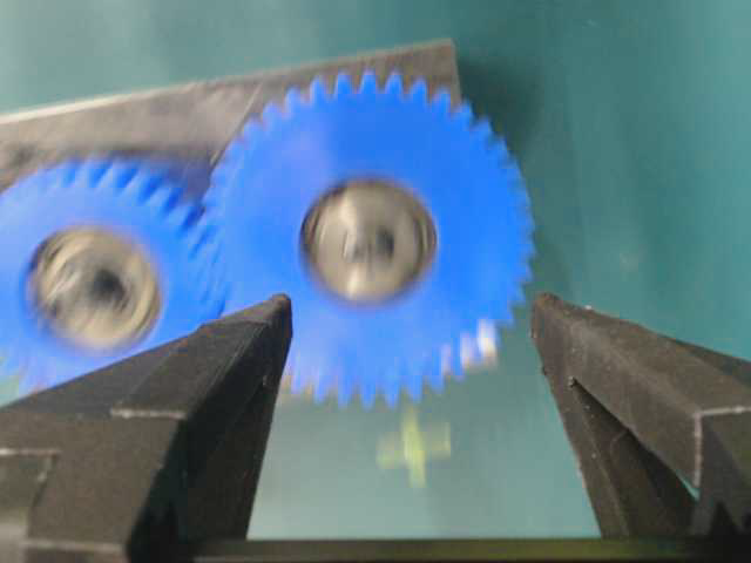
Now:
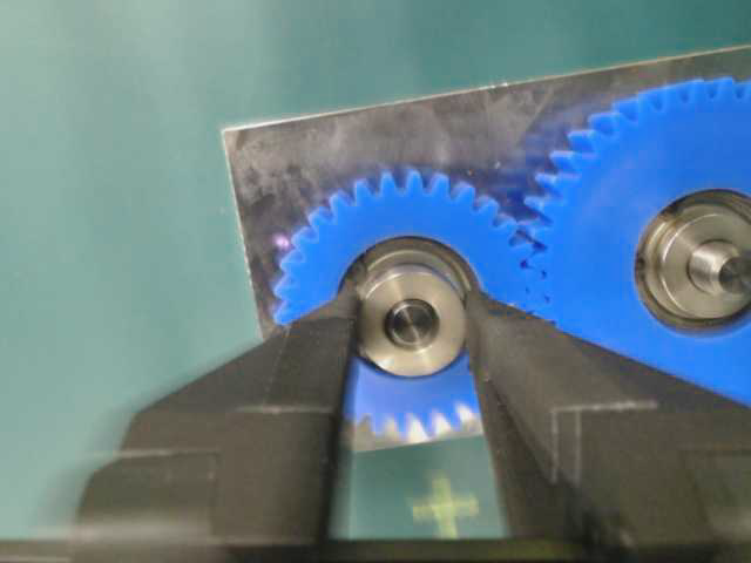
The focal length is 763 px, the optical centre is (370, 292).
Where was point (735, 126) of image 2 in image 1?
[378, 118]
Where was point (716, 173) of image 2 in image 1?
[365, 161]
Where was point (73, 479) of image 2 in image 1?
out of view
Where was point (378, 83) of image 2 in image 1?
[117, 83]
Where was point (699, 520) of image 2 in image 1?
on the gripper
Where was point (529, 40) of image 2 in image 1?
[258, 41]
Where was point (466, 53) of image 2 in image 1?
[199, 54]
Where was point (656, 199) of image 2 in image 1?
[313, 187]
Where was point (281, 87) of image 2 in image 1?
[22, 86]
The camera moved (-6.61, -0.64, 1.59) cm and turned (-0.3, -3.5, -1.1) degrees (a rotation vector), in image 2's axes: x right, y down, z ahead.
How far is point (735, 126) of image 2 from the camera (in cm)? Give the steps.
In image 1: (378, 118)
Lens distortion: small
With the camera's turn undone = (378, 118) rotated by (0.3, 3.5, 1.1) degrees = (428, 114)
Parallax in x = 428 − 735 = -307 px
Pixels from centre = 428 − 370 = 58 px
Depth = (focal length × move right − pixels from centre × move ahead) ÷ parallax = (763 × (-6.61) − 58 × 1.59) ÷ (-307) = (-5043.43 − 92.22) ÷ (-307) = -5135.65 ÷ (-307) = 16.7 cm
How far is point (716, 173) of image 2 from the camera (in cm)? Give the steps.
In image 1: (365, 161)
Lens distortion: small
With the camera's turn undone = (365, 161) rotated by (0.3, 3.5, 1.1) degrees = (414, 157)
Parallax in x = 414 − 716 = -302 px
Pixels from centre = 414 − 370 = 44 px
Depth = (focal length × move right − pixels from centre × move ahead) ÷ parallax = (763 × (-6.61) − 44 × 1.59) ÷ (-302) = (-5043.43 − 69.96) ÷ (-302) = -5113.39 ÷ (-302) = 16.9 cm
